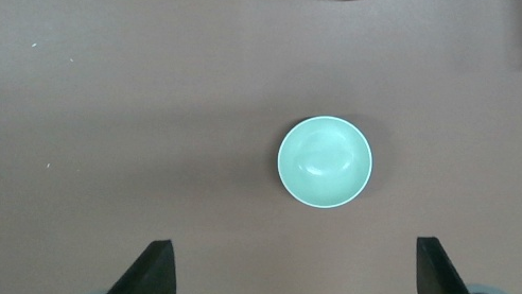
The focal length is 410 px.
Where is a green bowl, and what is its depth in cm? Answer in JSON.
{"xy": [324, 155], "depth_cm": 63.4}
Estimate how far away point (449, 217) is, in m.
0.651
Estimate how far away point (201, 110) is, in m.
0.631
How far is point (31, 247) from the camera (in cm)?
66.0
